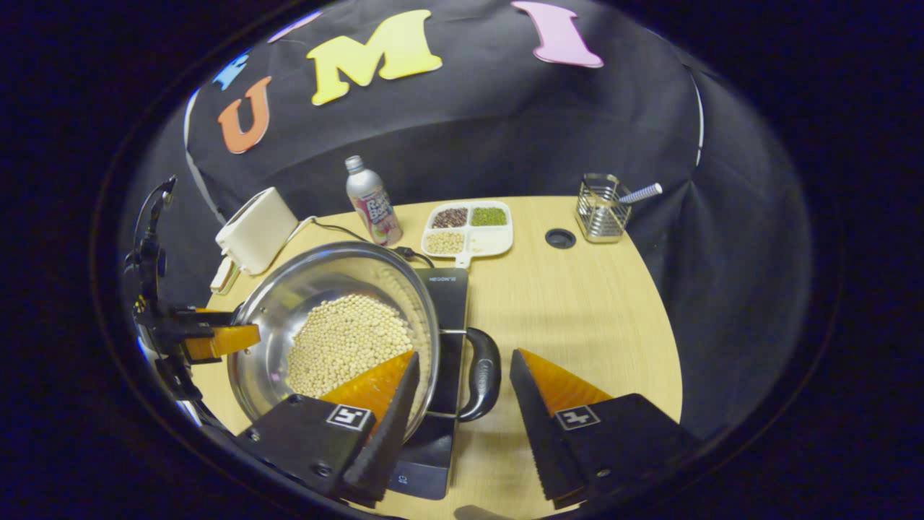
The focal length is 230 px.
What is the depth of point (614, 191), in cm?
32.3
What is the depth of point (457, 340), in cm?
23.5
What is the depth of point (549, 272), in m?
0.332
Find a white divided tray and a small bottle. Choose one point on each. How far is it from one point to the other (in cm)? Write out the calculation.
White divided tray: pixel (489, 239), depth ≈ 39.2 cm
Small bottle: pixel (367, 192), depth ≈ 34.6 cm
Difference in the image plane ≈ 22.1 cm
Depth difference = 39.2 − 34.6 = 4.6 cm
Straight-line distance = √(difference in the image plane² + depth difference²) = √(22.1² + 4.6²) = 22.6 cm
